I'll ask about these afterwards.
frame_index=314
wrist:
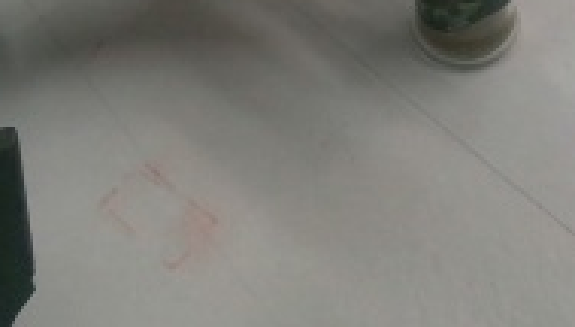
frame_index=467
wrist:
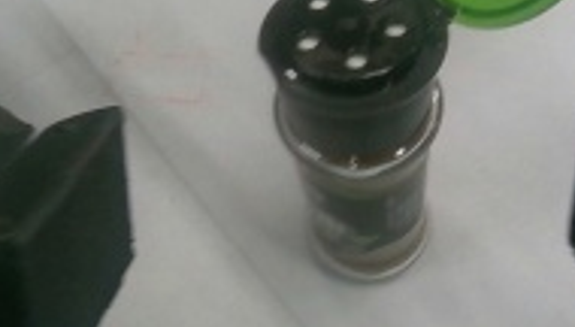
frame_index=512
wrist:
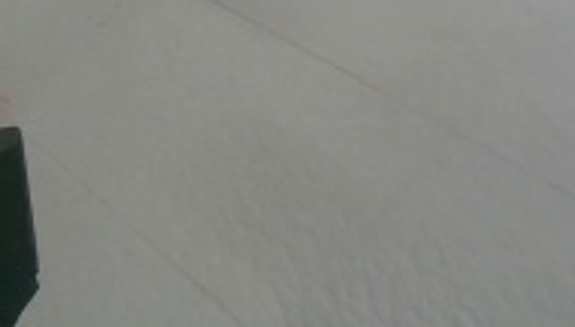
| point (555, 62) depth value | 231 millimeters |
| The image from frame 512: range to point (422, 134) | 226 millimeters |
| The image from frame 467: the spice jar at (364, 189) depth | 163 millimeters |
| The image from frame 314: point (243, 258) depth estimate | 232 millimeters |
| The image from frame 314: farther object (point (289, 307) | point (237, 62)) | point (237, 62) |
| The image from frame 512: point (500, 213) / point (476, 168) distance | 18 millimeters |
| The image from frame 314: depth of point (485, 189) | 229 millimeters |
